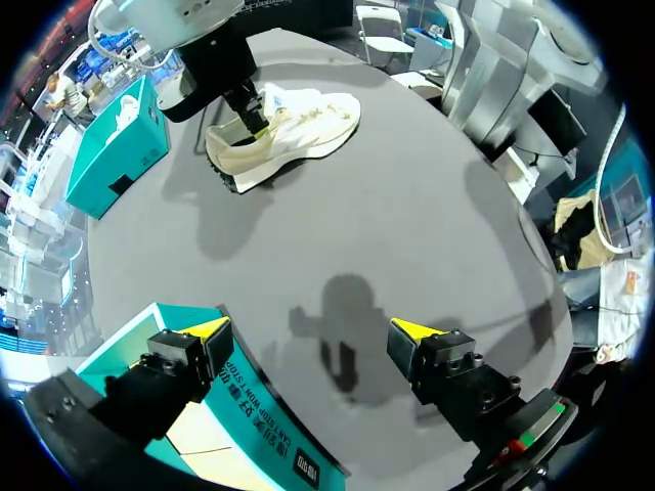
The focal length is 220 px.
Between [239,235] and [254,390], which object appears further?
[239,235]

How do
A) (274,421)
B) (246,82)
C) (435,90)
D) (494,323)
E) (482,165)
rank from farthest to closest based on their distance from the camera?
(435,90) > (482,165) > (494,323) > (274,421) > (246,82)

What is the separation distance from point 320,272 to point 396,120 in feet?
1.17

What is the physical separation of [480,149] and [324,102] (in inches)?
29.03

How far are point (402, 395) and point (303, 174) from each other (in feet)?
1.28

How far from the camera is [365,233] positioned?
0.32 metres

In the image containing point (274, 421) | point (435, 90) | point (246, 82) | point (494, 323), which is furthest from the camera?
point (435, 90)

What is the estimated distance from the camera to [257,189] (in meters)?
0.35

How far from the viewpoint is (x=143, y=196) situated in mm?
362

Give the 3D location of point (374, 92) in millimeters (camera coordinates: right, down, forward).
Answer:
(130, -371, 420)

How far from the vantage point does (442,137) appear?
14.75 inches

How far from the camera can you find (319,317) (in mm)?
288

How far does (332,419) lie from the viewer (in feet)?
0.79

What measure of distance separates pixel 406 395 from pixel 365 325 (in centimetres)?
13.5

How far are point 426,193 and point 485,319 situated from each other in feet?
0.80

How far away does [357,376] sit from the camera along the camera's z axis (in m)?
0.26

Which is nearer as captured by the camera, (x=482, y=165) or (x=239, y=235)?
(x=239, y=235)

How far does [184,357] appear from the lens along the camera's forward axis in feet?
0.19

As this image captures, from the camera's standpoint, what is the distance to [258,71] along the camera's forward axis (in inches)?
18.81

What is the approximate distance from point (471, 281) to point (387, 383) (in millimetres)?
208

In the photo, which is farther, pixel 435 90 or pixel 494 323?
pixel 435 90

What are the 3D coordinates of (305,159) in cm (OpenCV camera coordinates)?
(-2.7, -15.3, 36.4)

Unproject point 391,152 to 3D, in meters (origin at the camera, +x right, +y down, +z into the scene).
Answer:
(0.132, -0.171, 0.362)
